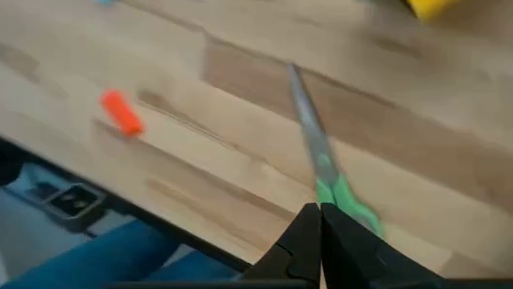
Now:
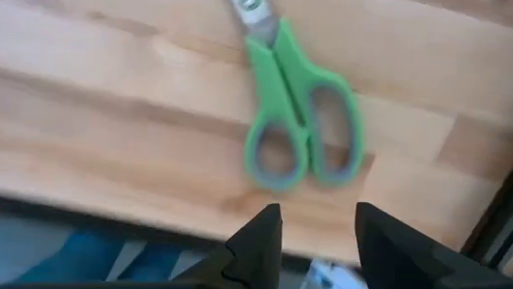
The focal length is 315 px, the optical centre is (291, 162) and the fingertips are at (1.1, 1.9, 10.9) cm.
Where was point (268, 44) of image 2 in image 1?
[329, 185]
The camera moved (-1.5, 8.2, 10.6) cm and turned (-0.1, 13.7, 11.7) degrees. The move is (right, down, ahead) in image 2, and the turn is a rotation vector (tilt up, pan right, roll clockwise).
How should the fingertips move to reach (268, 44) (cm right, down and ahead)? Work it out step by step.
Match in image 1: (329, 185)
Lens distortion: small
Without the rotation = (329, 185) rotated by (0.1, -13.7, -11.7) degrees = (258, 184)
Shift in y = 184 - 44 = 140 px
Pixels from centre = 184 - 162 = 22 px
Depth = (focal length * move down - pixels from centre * move ahead) / shift = (315 * 8.2 - 22 * 10.6) / 140 = (2583 - 233.2) / 140 = 2349.8 / 140 = 16.8 cm
Right of the camera = (x - centre x) * depth / focal length = (268 - 291) * 16.8 / 315 = -1.2 cm
Down from the camera = (y - centre y) * depth / focal length = (44 - 162) * 16.8 / 315 = -6.3 cm
From the fingertips = (right, down, depth) - fingertips = (-1.2, -6.3, 16.8) - (1.1, 1.9, 10.9) = (-2.3, -8.2, 5.9) cm
Between the fingers? no
